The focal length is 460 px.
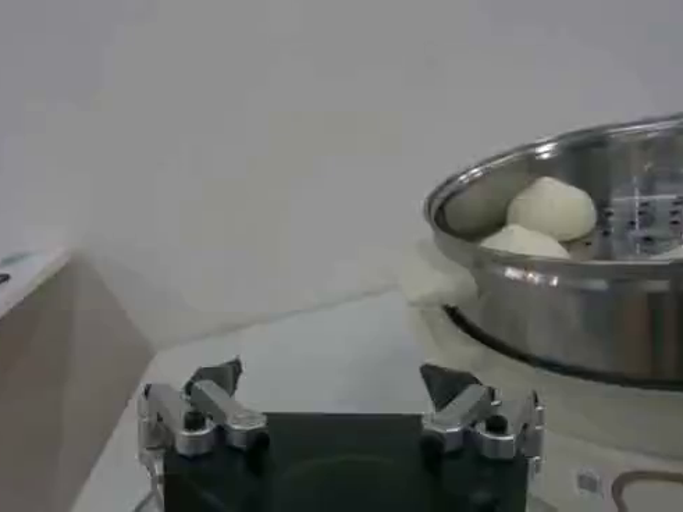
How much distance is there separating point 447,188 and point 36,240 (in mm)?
645

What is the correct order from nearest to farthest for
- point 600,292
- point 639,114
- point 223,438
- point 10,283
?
point 223,438
point 600,292
point 10,283
point 639,114

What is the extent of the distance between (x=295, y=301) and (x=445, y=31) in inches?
17.60

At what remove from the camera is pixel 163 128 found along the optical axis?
646mm

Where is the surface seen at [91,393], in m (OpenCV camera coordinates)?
(-0.456, 0.249, 0.801)

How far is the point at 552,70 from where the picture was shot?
641mm

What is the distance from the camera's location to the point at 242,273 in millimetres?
727

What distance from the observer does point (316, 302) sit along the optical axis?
746 millimetres

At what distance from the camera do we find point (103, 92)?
626 millimetres

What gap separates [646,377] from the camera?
0.24 metres

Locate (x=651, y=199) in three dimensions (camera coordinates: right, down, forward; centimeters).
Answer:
(29.0, -5.3, 44.9)

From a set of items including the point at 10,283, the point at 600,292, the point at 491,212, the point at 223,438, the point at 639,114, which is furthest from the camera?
the point at 639,114

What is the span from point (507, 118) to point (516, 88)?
4.1 cm

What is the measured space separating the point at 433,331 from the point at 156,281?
516 millimetres

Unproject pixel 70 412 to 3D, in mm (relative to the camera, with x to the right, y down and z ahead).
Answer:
(-504, 291, 814)

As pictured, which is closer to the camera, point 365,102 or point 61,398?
point 365,102

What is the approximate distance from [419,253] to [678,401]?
172 mm

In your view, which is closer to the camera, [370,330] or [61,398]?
[370,330]

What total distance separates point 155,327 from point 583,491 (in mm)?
654

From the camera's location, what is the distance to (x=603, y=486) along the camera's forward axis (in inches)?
11.67

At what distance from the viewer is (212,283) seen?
0.73m

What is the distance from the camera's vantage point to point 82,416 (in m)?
0.82

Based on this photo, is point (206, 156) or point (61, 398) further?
point (61, 398)
